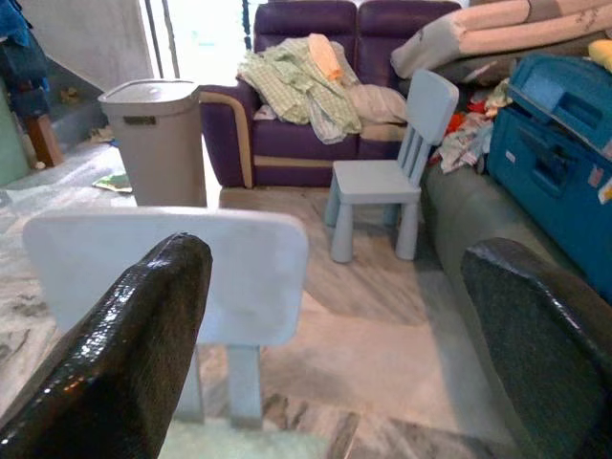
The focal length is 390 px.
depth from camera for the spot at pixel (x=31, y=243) 19.8 inches
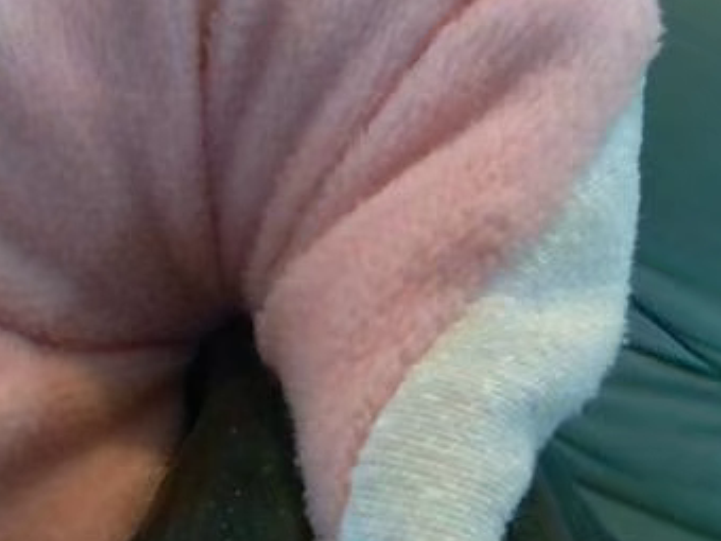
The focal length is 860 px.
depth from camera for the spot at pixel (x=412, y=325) 2.4 inches
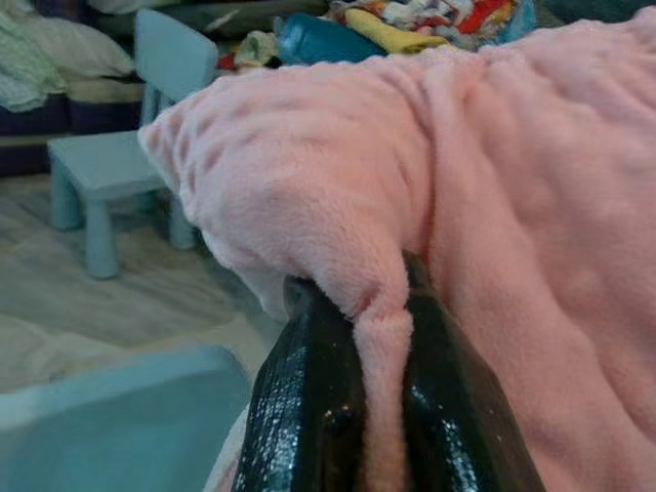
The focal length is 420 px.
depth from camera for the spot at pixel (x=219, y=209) 3.7 inches
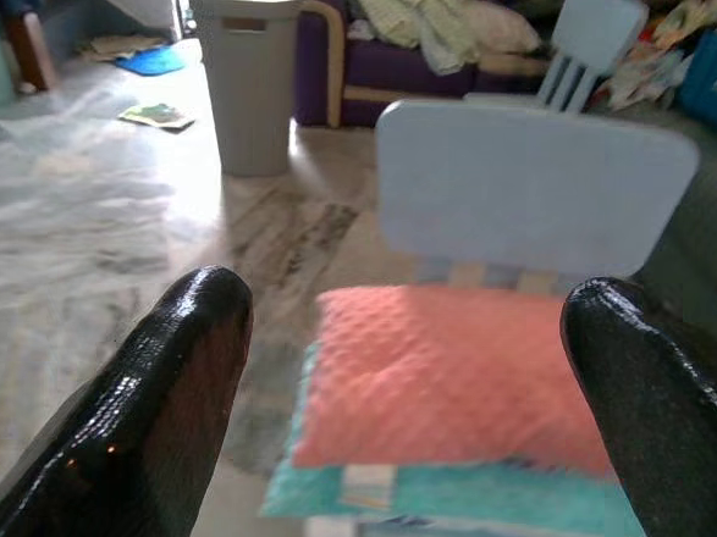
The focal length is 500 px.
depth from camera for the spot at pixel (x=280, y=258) 52.1 inches
